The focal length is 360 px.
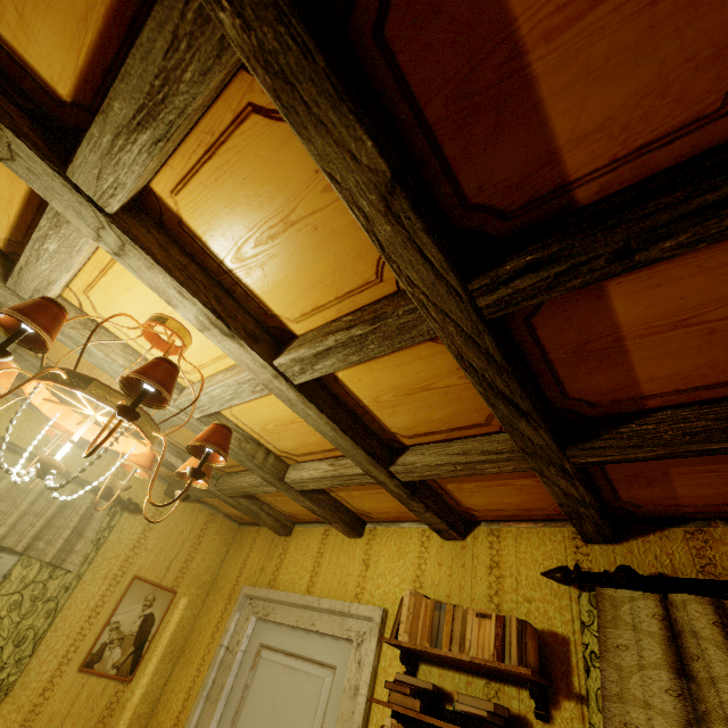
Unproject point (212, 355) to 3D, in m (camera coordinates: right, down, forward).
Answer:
(-0.73, -0.04, 1.75)

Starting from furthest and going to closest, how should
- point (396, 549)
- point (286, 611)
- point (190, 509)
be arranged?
point (190, 509) → point (286, 611) → point (396, 549)

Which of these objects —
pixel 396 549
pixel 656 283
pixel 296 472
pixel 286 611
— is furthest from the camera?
pixel 286 611

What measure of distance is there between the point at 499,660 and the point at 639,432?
120 cm

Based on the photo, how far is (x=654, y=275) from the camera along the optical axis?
38.0 inches

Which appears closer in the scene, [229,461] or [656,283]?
[656,283]

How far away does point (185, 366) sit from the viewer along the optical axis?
1.88m

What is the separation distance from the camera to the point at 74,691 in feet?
8.56

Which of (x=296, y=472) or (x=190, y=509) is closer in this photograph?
(x=296, y=472)

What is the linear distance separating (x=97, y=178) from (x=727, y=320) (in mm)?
1813

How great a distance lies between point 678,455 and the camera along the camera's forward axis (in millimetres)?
1279

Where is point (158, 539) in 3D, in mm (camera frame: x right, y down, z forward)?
(-1841, 1576, 3264)

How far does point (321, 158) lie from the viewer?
84cm

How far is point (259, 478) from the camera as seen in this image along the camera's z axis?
2.58 metres

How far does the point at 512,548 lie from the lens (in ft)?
6.99

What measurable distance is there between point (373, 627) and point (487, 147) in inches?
101

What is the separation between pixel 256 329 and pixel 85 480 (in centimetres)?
248

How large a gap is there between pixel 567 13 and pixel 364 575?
115 inches

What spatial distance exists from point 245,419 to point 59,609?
209cm

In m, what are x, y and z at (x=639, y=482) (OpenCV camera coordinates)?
(1.24, 0.53, 1.64)

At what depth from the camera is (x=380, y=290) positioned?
1222 millimetres

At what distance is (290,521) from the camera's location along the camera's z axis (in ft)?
11.0

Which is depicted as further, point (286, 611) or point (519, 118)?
point (286, 611)
